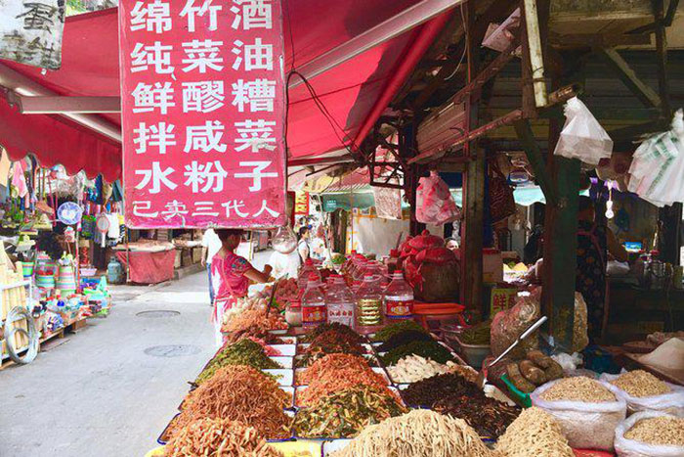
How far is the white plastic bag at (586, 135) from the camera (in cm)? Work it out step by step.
Edges: (578, 97), (565, 158)
Actual span ≈ 26.9 cm
Apparent span = sqrt((578 - 565)^2 + (158 - 97)^2) = 62 px
Focal length ≈ 490 px
Distance from the camera = focal length * actual span / apparent span = 490 * 26.9 / 62 = 212.6 cm
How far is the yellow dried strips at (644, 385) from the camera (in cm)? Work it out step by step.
Edges: (611, 383), (668, 384)
Actual span ≈ 29.8 cm
Apparent span = sqrt((668 - 611)^2 + (384 - 383)^2) = 57 px
Distance from the camera = focal length * actual span / apparent span = 490 * 29.8 / 57 = 256.2 cm
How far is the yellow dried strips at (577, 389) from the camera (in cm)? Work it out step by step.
Edges: (538, 395), (616, 398)
Actual span ≈ 38.0 cm
Apparent span = sqrt((616 - 538)^2 + (398 - 395)^2) = 78 px
Distance from the camera = focal length * actual span / apparent span = 490 * 38.0 / 78 = 238.7 cm
